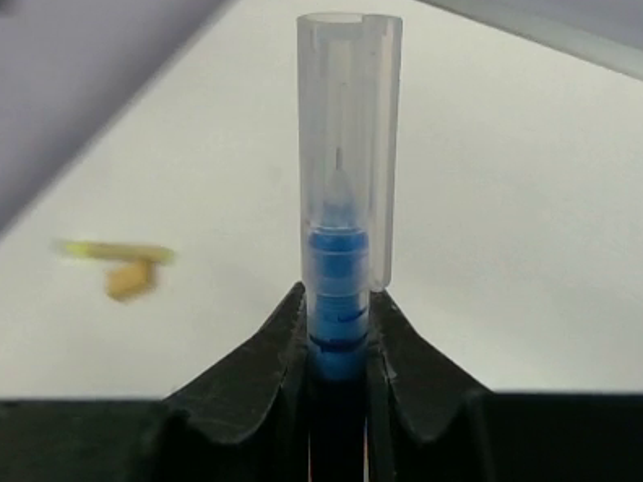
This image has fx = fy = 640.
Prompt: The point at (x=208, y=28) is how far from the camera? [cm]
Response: Around 58.8 centimeters.

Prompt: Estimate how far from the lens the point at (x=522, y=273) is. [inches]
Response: Roughly 14.5 inches.

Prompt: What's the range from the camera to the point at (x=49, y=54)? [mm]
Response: That's 570 millimeters.

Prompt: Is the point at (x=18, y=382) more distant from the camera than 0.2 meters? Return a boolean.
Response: True

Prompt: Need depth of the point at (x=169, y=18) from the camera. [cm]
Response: 63.3 centimeters or so.

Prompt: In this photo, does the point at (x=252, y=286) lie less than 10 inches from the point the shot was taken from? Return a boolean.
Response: False

